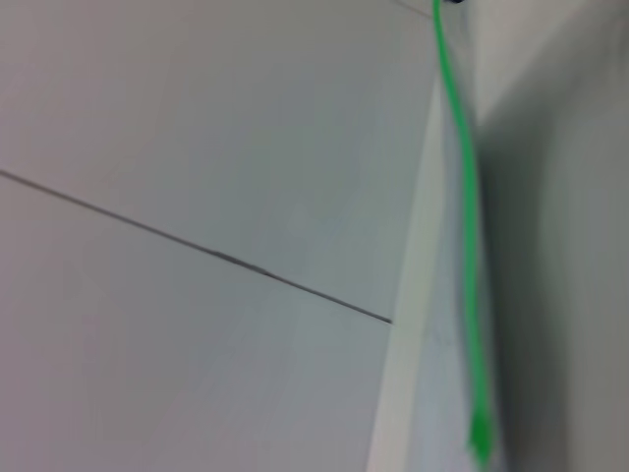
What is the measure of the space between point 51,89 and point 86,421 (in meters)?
0.273

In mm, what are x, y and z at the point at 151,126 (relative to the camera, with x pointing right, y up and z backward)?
(-137, 99, -529)

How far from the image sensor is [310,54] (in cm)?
63.7

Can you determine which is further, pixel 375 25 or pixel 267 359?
pixel 375 25

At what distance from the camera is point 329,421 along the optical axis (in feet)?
1.563

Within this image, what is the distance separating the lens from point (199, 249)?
49.5 cm

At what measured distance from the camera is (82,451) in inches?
16.03

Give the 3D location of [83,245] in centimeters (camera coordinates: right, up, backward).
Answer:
(-17.2, -0.5, -46.0)

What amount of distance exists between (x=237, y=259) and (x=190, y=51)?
0.720 ft

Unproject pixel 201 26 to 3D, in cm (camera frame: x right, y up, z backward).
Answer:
(-10.5, 21.1, -59.9)

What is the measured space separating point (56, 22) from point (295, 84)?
0.226 metres

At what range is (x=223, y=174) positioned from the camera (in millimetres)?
536

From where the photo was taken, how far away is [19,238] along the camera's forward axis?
44.5 centimetres

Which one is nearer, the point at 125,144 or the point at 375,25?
the point at 125,144

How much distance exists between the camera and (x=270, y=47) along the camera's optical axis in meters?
0.621

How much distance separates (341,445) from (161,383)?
0.486ft

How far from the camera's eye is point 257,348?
0.479 meters

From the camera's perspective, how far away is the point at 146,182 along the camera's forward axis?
1.656ft

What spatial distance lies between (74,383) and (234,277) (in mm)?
144

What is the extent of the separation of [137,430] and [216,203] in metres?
0.196

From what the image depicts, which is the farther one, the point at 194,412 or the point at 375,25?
the point at 375,25
